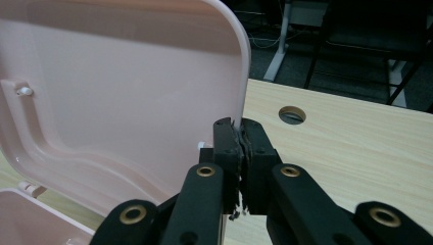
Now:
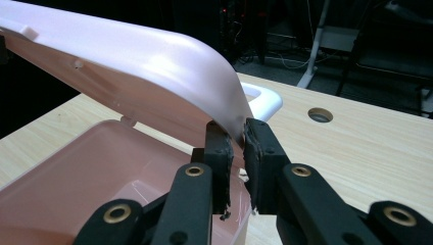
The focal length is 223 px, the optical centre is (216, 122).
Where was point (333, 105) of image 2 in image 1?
[305, 101]
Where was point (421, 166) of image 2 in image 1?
[400, 169]
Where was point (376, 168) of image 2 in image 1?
[355, 177]
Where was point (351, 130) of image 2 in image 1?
[326, 130]
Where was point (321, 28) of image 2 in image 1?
[289, 3]
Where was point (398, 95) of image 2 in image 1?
[368, 67]
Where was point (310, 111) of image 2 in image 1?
[281, 111]
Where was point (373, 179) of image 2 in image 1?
[352, 191]
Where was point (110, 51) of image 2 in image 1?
out of view
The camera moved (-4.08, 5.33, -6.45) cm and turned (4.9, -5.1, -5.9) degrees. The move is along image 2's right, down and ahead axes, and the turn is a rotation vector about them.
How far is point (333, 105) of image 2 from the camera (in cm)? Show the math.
Same point in image 1: (305, 101)
Lens distortion: small
Corrected for the turn = (305, 101) rotated by (-4.9, 5.1, 5.9) degrees = (329, 130)
Parallax in y = 130 - 105 = 25 px
Pixels from centre = 130 - 122 = 8 px
Depth = (focal length * move down - pixels from centre * move ahead) / parallax = (223 * 5.33 - 8 * (-6.45)) / 25 = (1188.59 - (-51.6)) / 25 = 1240.19 / 25 = 49.6 cm
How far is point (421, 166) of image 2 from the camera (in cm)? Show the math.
Same point in image 1: (400, 169)
Lens distortion: small
Corrected for the turn = (400, 169) rotated by (-4.9, 5.1, 5.9) degrees = (434, 216)
Parallax in y = 216 - 166 = 50 px
Pixels from centre = 216 - 122 = 94 px
Depth = (focal length * move down - pixels from centre * move ahead) / parallax = (223 * 5.33 - 94 * (-6.45)) / 50 = (1188.59 - (-606.3)) / 50 = 1794.89 / 50 = 35.9 cm
